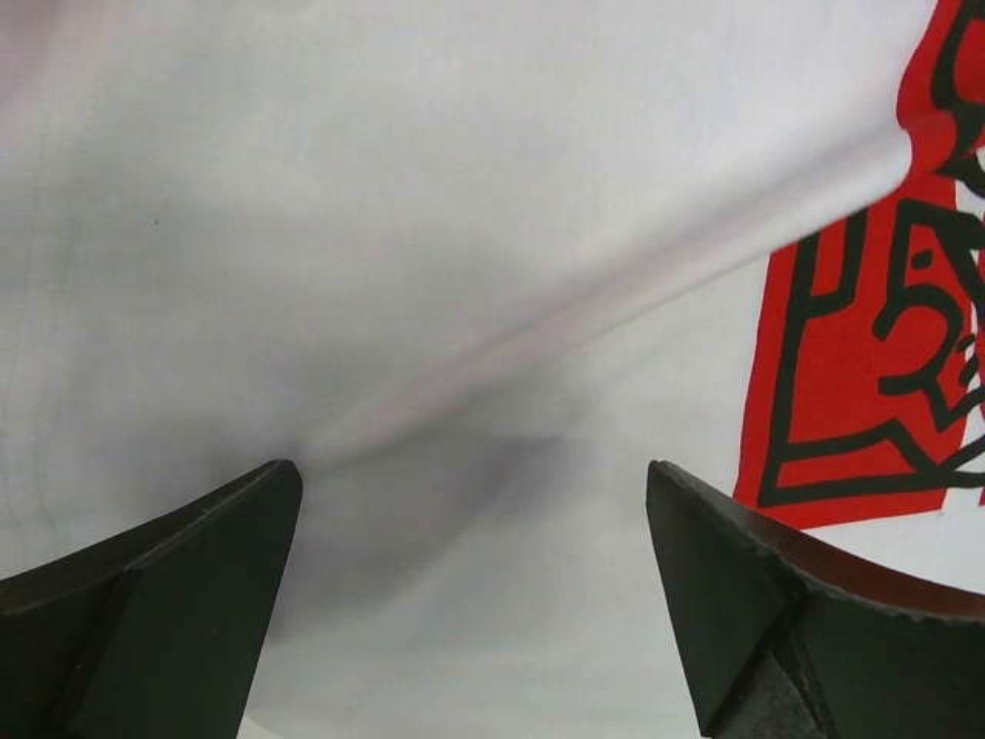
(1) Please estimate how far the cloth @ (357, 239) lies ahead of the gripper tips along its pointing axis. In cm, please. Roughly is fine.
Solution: It's 4 cm.
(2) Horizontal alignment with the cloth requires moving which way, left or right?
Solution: Looks like left.
